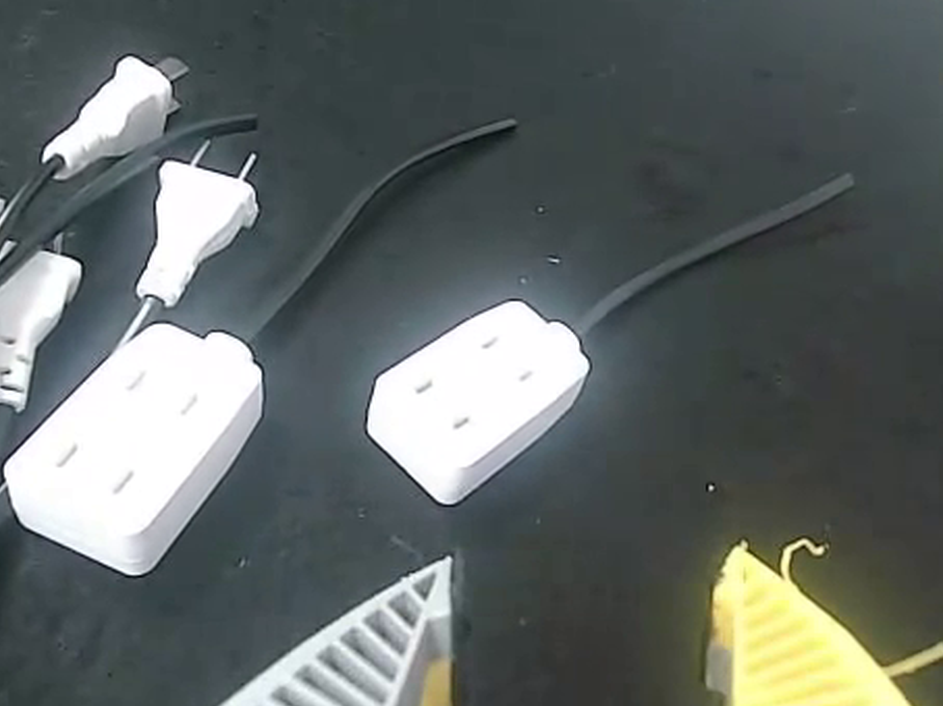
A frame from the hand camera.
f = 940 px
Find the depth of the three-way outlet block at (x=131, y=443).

Approximately 0.186m

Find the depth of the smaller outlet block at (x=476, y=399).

Approximately 0.212m

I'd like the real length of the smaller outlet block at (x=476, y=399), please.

Approximately 0.054m

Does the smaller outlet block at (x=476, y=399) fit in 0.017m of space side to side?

No

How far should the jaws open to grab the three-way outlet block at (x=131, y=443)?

Approximately 0.033m

